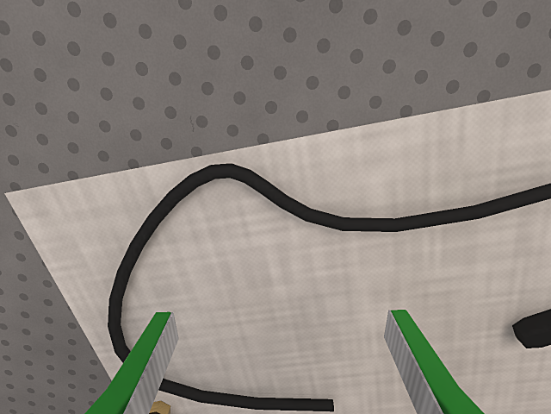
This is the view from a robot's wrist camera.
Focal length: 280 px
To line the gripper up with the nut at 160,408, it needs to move 7.2 cm left.
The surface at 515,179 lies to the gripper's right.
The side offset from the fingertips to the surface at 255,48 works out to 0.9 cm left.
